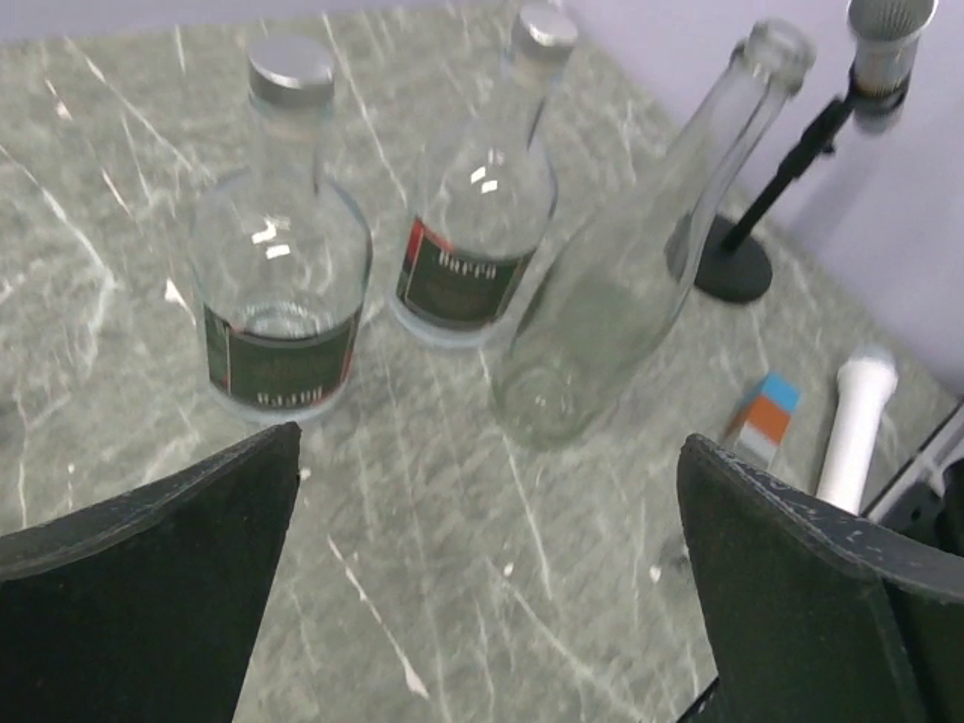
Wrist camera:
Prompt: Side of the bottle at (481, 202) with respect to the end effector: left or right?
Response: left

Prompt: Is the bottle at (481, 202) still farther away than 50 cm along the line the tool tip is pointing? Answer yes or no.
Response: no

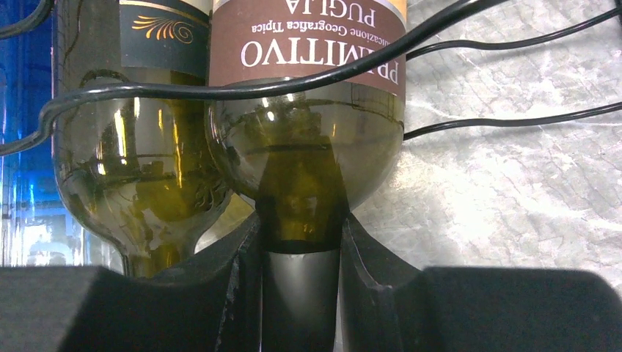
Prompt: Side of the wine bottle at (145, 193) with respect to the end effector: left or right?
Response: left

